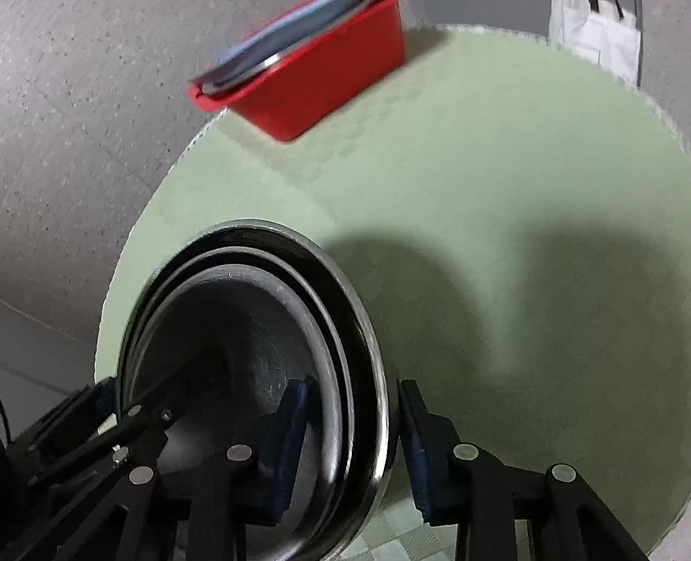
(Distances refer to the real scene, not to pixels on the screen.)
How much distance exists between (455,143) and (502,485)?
0.212m

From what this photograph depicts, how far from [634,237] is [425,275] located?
124 millimetres

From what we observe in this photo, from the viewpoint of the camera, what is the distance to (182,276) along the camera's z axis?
15.2 centimetres

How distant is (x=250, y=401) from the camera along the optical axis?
146 mm

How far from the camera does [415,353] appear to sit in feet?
0.516

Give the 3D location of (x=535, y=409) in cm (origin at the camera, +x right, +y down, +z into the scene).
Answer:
(8.2, 5.4, 12.1)

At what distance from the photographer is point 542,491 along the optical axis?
0.199ft

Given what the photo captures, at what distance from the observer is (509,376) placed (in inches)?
5.25

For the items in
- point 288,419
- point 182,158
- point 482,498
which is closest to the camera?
point 482,498

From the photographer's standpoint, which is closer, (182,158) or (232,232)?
(232,232)

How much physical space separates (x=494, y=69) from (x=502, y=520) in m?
0.315

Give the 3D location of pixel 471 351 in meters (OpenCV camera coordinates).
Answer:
(0.058, 0.033, 0.147)

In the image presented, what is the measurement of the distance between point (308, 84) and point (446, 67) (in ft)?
0.419

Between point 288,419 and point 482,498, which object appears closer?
point 482,498

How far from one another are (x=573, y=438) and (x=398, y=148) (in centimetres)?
21.3

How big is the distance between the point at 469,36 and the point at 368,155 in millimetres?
204

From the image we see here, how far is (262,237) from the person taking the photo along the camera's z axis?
0.434ft

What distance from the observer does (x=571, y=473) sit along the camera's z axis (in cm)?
6.0

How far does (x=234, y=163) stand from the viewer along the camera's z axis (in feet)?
1.076

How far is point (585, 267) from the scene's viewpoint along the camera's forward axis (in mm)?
139

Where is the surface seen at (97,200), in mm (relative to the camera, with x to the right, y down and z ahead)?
(-791, -275, 845)

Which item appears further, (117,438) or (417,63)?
(417,63)

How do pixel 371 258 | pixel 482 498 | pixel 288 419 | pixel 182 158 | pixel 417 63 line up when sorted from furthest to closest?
pixel 182 158, pixel 417 63, pixel 371 258, pixel 288 419, pixel 482 498
